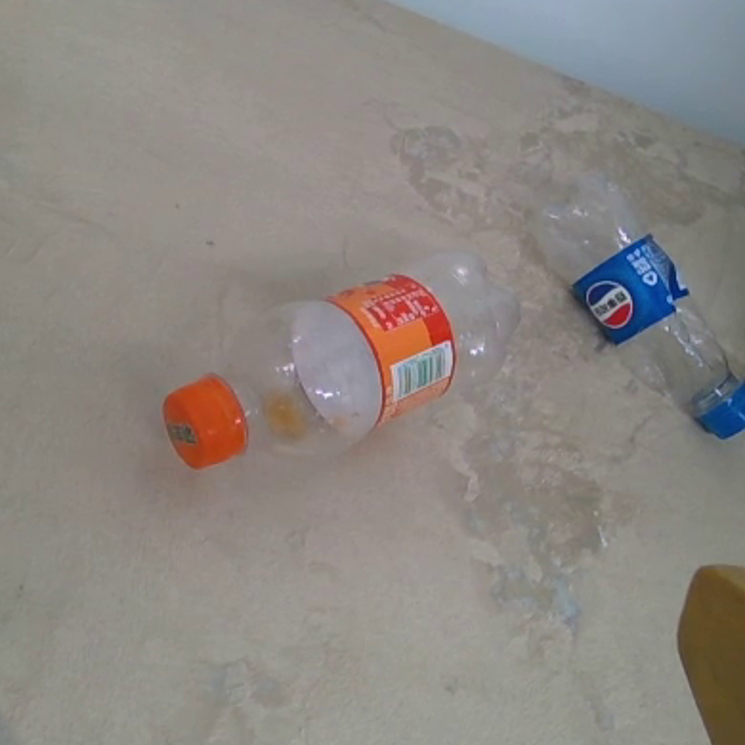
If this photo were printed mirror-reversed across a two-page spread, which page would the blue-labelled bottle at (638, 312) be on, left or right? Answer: left
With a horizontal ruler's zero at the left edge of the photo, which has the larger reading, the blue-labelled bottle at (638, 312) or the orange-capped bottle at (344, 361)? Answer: the blue-labelled bottle
